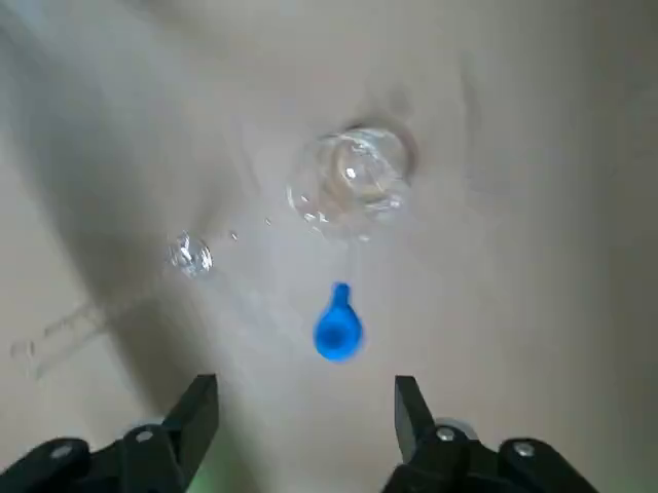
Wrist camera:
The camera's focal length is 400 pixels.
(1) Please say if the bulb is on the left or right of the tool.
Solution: right
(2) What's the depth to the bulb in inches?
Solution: about 9.6 inches
